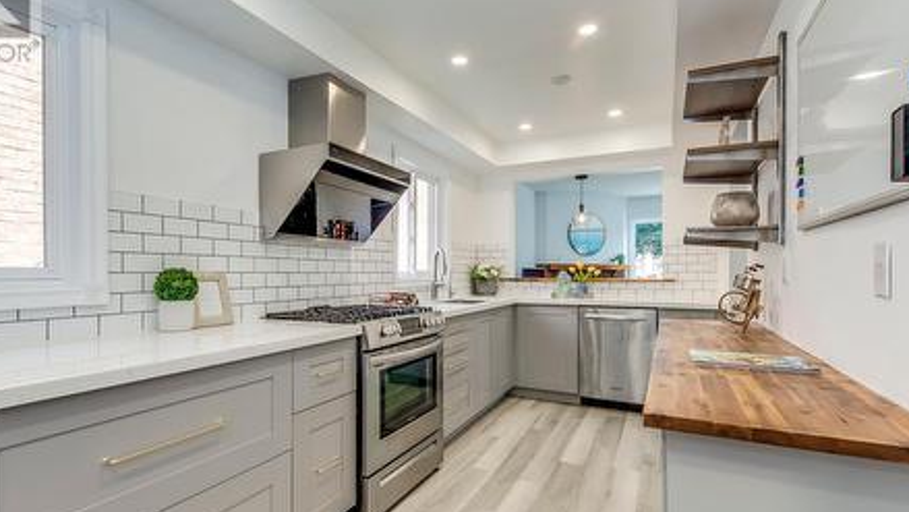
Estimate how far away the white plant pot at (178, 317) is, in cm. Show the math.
Opposite edges: (156, 316), (195, 316)
Actual span ~ 16.1 cm
Span in pixels = 195 - 156 = 39 px
Focal length ~ 470 px
Depth = focal length * actual span / span in pixels = 470 * 16.1 / 39 = 194.0 cm
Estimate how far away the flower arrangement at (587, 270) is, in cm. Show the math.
Opposite edges: (569, 271), (601, 271)
Actual span ~ 31.7 cm
Span in pixels = 601 - 569 = 32 px
Depth = focal length * actual span / span in pixels = 470 * 31.7 / 32 = 465.6 cm
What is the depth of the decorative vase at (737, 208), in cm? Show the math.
Opposite edges: (710, 209), (759, 209)
Actual span ~ 22.4 cm
Span in pixels = 759 - 710 = 49 px
Depth = focal length * actual span / span in pixels = 470 * 22.4 / 49 = 214.9 cm
